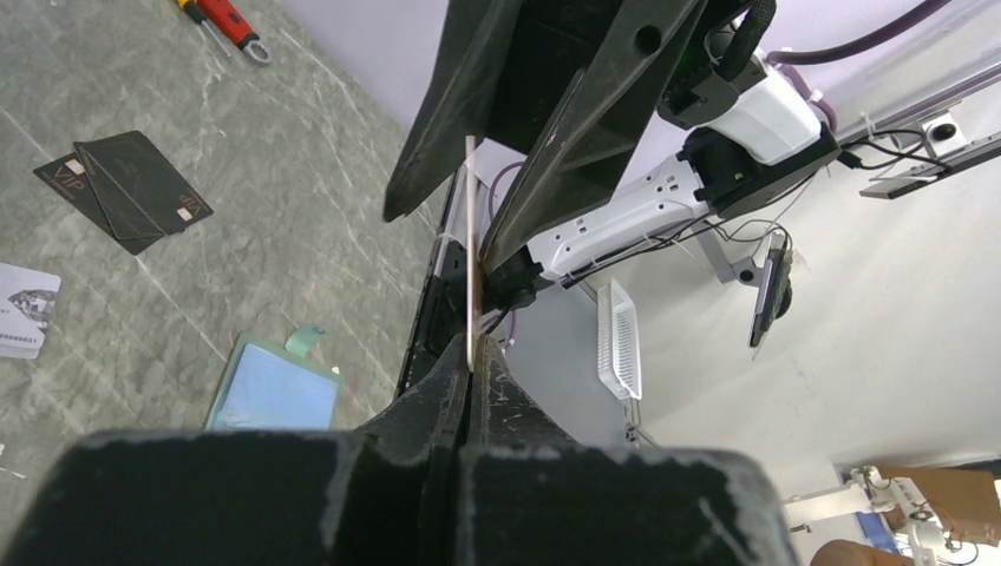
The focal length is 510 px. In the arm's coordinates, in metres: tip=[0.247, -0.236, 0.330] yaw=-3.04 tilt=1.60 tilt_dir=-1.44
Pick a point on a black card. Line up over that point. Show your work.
Black card: at (126, 156)
Going straight down, the gripper lands at: (107, 541)
Offset right in the picture ≈ -0.117 m, ignoring height (the point only appears right of the landing spot because of the viewpoint)
Offset up in the picture ≈ 0.271 m
Picture right, in the arm's axes = (cos(yaw), sin(yaw)) = (cos(-3.04), sin(-3.04)) = (-0.995, -0.101)
Picture up, in the arm's axes = (-sin(yaw), cos(yaw)) = (0.101, -0.995)
Move = offset right × picture right + offset up × picture up = -0.117 × (-0.995, -0.101) + 0.271 × (0.101, -0.995) = (0.144, -0.258) m
Goal = tip + move = (0.247, -0.236) + (0.144, -0.258) = (0.391, -0.494) m
Distance to move = √(0.144² + (-0.258)²) = 0.295 m
Already lined up (within 0.02 m)? 0.295 ≥ 0.02, so no
